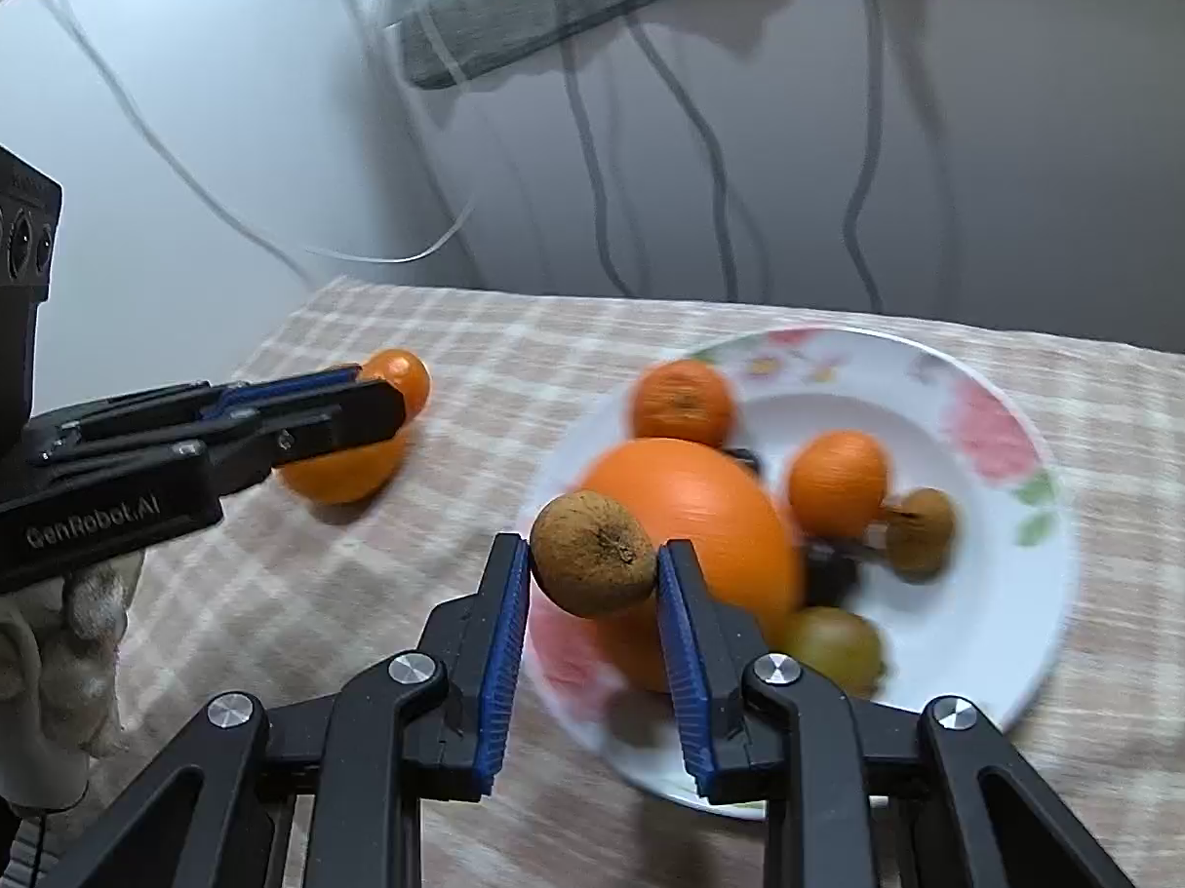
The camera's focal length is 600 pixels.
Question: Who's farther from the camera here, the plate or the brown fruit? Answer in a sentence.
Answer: That would be the plate.

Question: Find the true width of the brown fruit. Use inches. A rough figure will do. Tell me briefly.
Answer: The brown fruit: about 1 inch.

